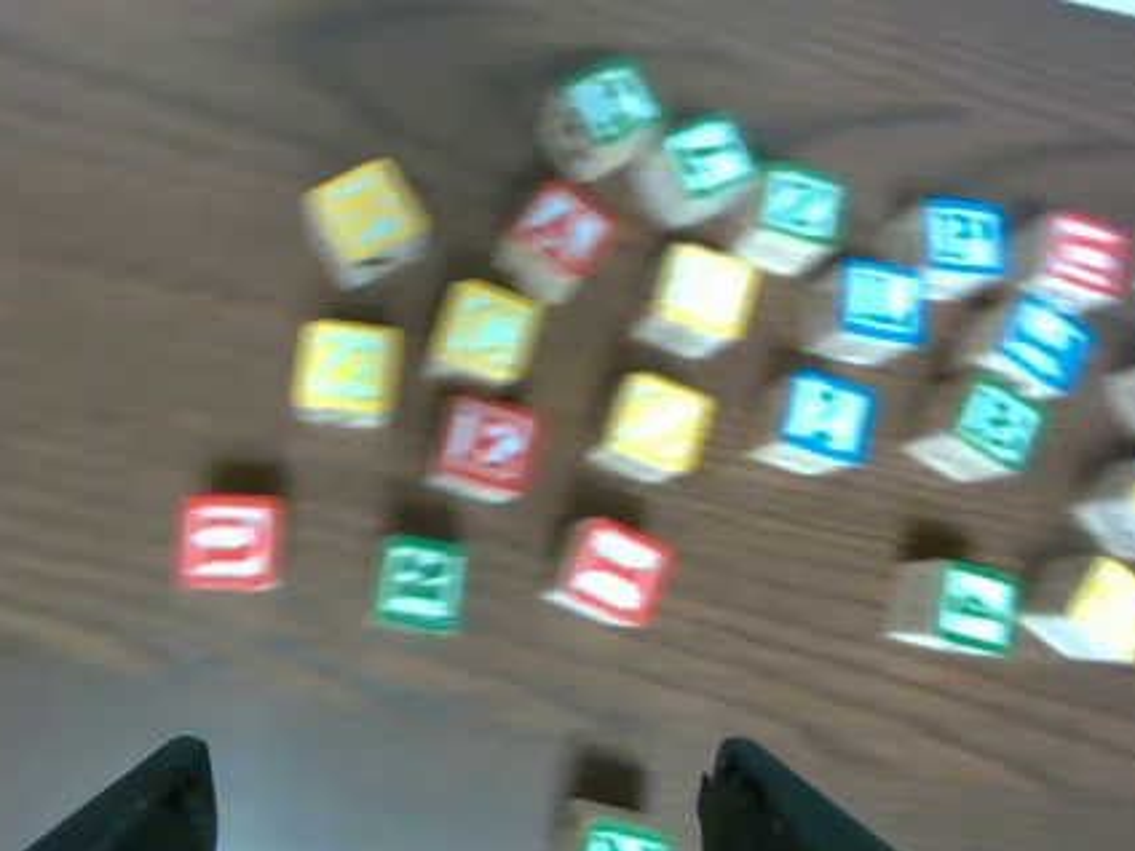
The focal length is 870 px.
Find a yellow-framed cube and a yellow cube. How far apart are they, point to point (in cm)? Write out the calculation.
Yellow-framed cube: pixel (665, 413), depth ~ 31.3 cm
Yellow cube: pixel (491, 319), depth ~ 31.0 cm
Difference across the image ~ 7.1 cm
Depth difference = 31.3 - 31.0 = 0.3 cm
Total distance = sqrt(difference across the image**2 + depth difference**2) = sqrt(7.1**2 + 0.3**2) = 7.1 cm
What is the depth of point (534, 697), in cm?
32.4
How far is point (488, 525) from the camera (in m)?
0.330
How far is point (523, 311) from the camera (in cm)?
31.1
